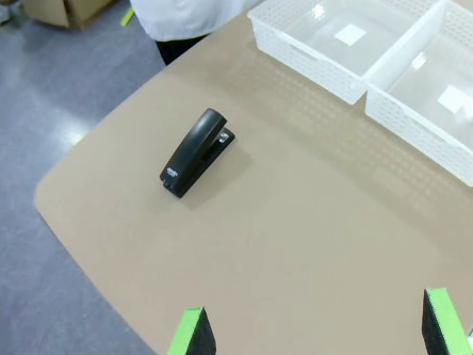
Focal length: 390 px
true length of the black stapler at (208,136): 0.115 m
